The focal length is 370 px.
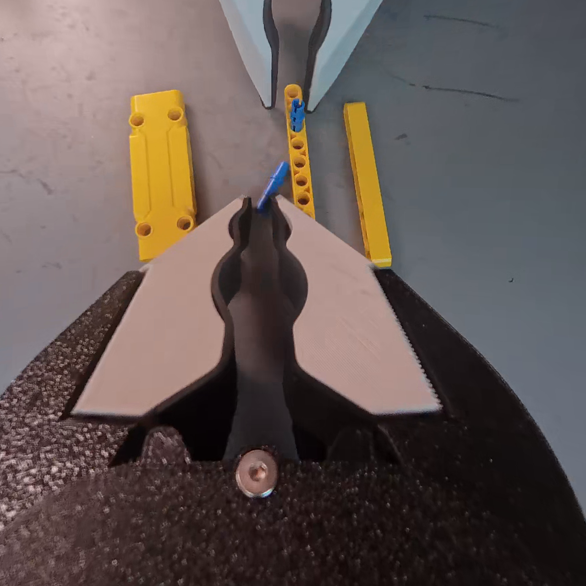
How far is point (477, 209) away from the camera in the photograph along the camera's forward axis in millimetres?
154

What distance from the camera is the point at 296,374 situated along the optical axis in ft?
0.247

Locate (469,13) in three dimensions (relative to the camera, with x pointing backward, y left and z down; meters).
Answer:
(-0.160, -0.082, -0.132)

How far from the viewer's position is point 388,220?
15.3 centimetres

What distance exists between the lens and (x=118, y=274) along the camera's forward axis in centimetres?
14.6

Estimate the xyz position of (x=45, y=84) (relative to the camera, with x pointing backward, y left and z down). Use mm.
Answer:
(-149, 114, -97)

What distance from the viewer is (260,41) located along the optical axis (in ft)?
0.392

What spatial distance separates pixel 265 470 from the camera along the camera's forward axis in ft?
0.194

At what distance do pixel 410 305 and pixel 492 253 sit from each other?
0.085 meters

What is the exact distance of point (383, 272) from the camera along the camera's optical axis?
0.324 ft

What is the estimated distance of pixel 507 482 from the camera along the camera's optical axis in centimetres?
6.2

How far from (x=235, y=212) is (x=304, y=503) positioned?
87 mm

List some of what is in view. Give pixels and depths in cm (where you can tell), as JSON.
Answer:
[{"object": "yellow holed beam", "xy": [300, 166], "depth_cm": 15.1}, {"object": "yellow flat panel", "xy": [162, 175], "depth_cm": 14.1}, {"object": "smooth yellow bar", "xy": [368, 180], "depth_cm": 14.6}, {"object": "loose blue pin", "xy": [271, 190]}]
